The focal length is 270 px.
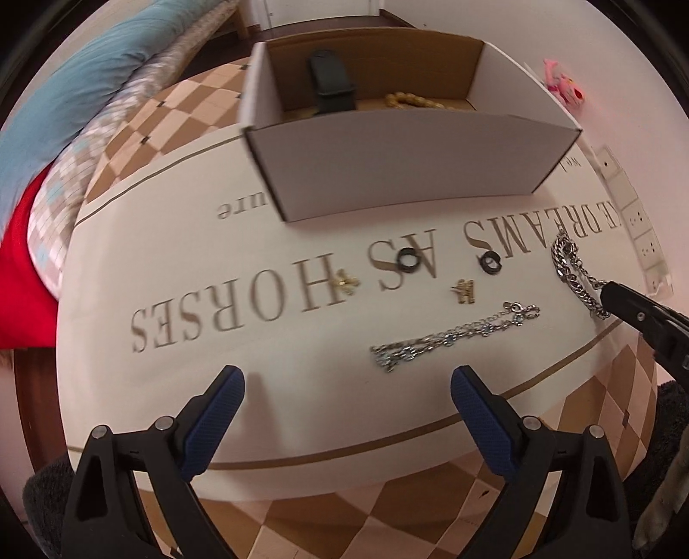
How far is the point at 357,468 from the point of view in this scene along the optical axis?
11.1 cm

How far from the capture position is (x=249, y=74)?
9.6cm

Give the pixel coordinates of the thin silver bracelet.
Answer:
[452,338]

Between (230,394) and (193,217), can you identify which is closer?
(230,394)

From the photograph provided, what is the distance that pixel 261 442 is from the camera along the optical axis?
115mm

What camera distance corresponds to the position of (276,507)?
0.340ft

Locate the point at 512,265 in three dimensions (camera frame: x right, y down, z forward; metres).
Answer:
(0.101, -0.016, 0.137)

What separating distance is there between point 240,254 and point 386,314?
0.292ft

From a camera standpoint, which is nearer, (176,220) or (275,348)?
(275,348)

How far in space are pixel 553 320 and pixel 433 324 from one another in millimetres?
84

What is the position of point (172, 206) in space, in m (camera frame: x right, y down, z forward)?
(-0.130, -0.064, 0.159)

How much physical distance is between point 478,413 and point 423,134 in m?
0.115

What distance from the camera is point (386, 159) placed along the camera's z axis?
0.110 meters

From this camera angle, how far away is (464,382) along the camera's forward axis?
0.322 feet

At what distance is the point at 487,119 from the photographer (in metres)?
0.086

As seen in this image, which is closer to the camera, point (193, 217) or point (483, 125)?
point (483, 125)

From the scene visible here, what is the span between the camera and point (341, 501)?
0.105 meters

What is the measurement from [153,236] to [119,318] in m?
0.065
